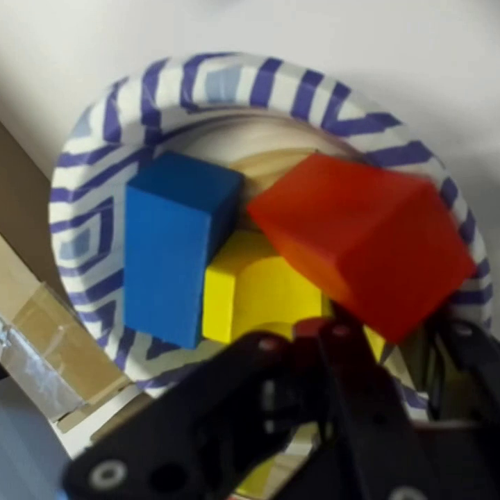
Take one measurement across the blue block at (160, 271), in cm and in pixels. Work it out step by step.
Real size ~ 5.9 cm
Edge pixels: (141, 332), (196, 159)
Size in pixels = sqrt((196 - 141)**2 + (332 - 159)**2) = 182 px
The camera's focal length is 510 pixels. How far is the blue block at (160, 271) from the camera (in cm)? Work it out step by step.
Distance = focal length * real size / size in pixels = 510 * 5.9 / 182 = 16.5 cm
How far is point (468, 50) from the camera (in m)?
0.138
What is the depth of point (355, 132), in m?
0.114
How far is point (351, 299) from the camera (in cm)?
11.6
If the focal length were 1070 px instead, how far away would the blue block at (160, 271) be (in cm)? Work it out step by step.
Distance = focal length * real size / size in pixels = 1070 * 5.9 / 182 = 34.7 cm
